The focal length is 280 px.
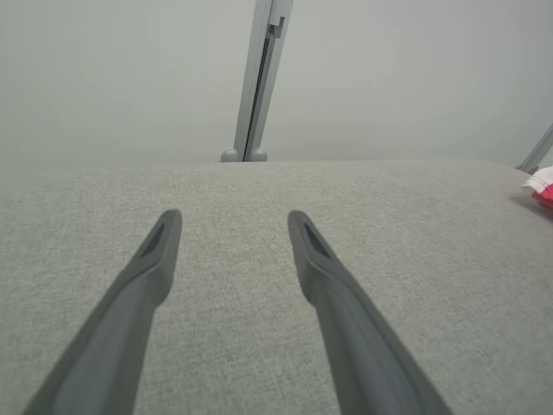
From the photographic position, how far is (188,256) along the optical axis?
0.175m

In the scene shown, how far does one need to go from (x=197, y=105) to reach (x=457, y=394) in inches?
21.00

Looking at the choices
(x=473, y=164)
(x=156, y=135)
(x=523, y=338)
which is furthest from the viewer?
(x=156, y=135)

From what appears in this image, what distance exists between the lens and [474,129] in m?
0.867

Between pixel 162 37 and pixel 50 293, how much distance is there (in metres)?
0.449

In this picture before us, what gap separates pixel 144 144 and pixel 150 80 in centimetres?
12.4

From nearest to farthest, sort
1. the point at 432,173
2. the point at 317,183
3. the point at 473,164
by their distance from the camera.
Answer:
the point at 317,183 → the point at 432,173 → the point at 473,164

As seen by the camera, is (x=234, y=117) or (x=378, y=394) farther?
(x=234, y=117)

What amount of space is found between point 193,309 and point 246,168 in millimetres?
186

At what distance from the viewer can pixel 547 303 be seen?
0.697 feet

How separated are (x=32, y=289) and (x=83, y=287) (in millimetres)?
26

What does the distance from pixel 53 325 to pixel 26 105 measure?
47.7cm

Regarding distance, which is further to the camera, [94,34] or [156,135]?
[156,135]

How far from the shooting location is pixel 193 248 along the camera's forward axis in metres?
0.182

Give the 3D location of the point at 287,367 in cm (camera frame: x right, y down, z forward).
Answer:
(0.5, 7.5, 13.5)

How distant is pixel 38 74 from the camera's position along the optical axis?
394 millimetres

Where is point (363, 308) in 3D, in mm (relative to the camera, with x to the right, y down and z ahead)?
(20, 24, 70)

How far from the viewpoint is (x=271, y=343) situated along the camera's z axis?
0.143 m

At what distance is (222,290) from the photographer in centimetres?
16.1

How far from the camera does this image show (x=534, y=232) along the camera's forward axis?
0.294 metres

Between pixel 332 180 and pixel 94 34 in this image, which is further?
pixel 94 34

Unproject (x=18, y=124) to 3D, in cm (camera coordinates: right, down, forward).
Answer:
(-43.9, -14.1, 42.1)

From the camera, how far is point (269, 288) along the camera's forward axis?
0.169m
